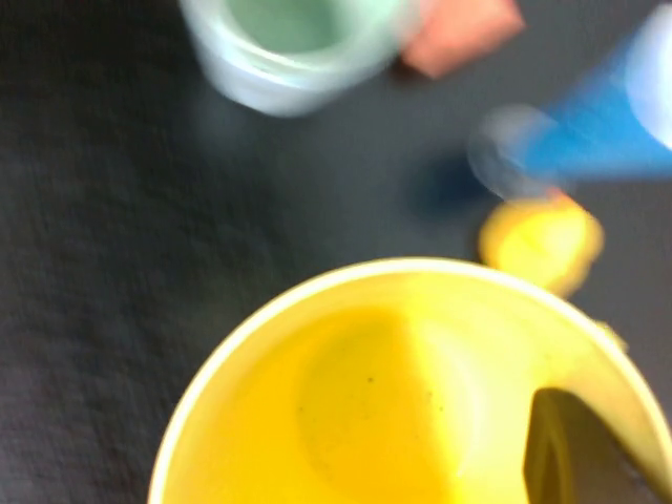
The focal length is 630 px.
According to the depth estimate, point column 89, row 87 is 300mm from the camera.
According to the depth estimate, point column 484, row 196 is 357mm from the camera.
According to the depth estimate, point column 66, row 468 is 294mm from the camera.
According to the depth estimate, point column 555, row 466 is 96mm from the camera.
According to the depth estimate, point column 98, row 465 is 299mm from the camera.
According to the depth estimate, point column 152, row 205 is 305mm from the camera.
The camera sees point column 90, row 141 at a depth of 300mm.
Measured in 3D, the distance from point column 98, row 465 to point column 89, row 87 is 177mm.
